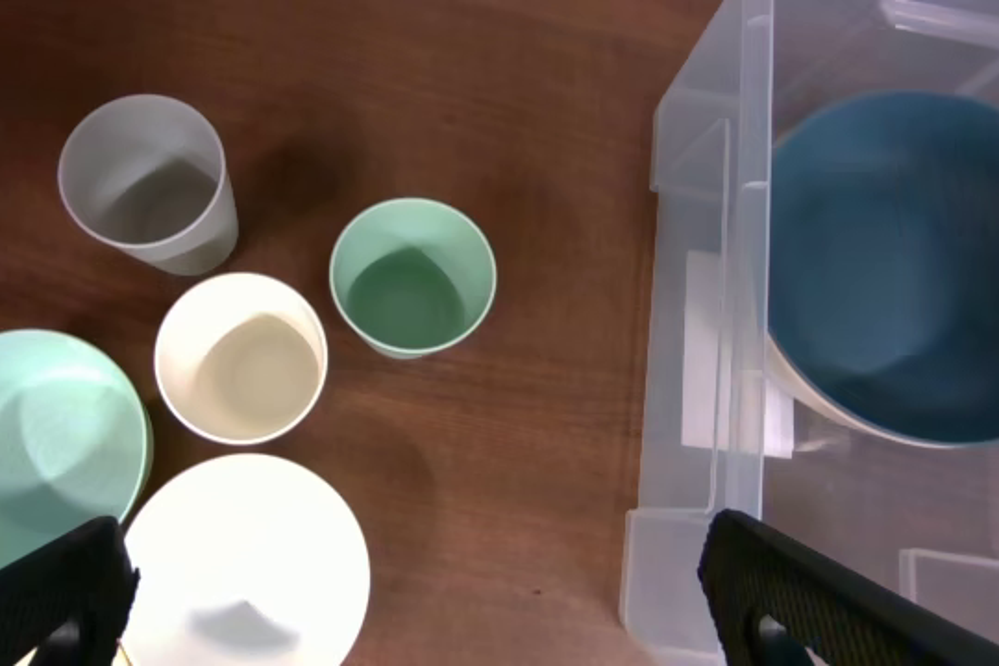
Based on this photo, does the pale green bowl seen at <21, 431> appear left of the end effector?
yes

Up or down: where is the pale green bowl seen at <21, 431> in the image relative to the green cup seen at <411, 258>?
down

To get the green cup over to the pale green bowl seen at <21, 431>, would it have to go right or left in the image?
left

